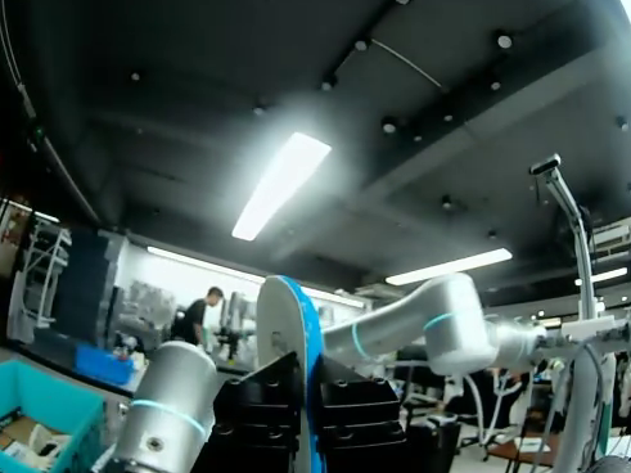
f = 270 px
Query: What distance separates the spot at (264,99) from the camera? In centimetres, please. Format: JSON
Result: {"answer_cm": 198.3}
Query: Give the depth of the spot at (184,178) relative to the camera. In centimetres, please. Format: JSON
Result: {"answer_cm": 300.7}
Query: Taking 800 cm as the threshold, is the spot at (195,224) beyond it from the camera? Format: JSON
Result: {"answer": false}
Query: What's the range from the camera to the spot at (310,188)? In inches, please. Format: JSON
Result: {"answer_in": 117.4}
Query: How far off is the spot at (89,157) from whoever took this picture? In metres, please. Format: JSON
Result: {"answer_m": 2.566}
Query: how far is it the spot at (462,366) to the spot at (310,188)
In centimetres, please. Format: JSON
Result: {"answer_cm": 271.8}
